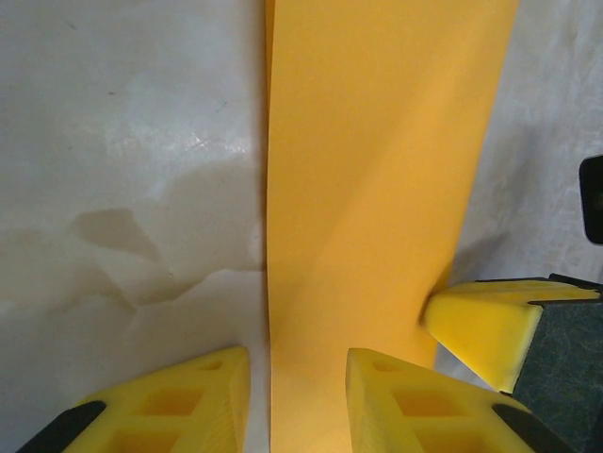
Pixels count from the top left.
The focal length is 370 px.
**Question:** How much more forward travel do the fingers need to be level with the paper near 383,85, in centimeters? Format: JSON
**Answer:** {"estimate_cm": 3.8}

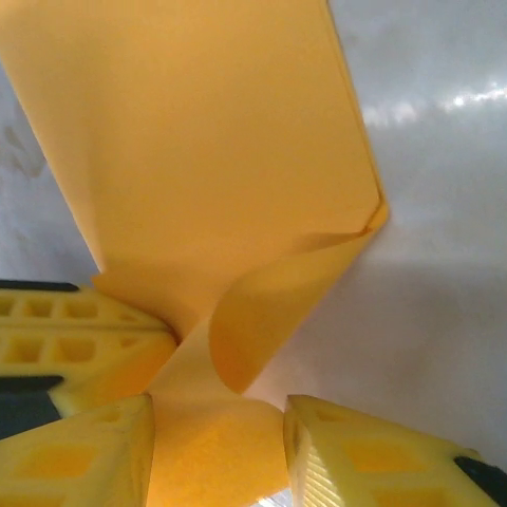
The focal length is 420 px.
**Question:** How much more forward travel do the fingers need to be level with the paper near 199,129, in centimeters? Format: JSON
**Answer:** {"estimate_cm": 2.4}

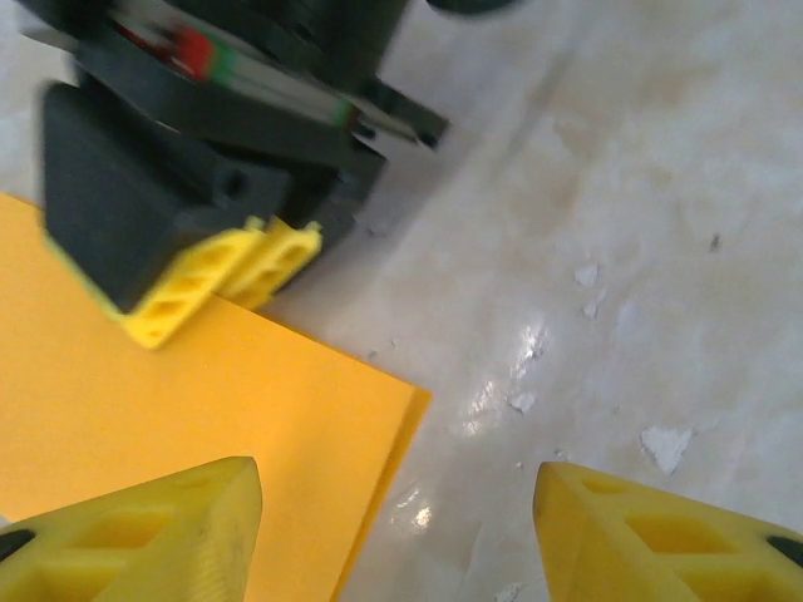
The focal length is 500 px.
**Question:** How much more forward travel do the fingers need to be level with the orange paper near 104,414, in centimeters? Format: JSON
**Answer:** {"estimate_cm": 5.6}

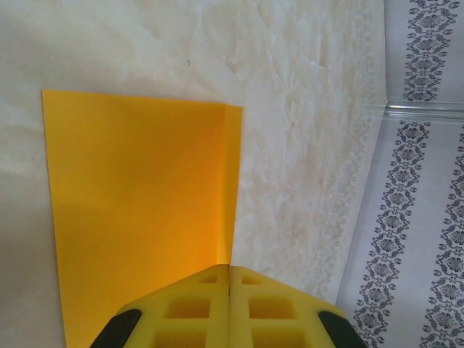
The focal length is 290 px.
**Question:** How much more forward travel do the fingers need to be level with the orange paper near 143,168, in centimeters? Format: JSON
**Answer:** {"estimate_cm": 3.7}

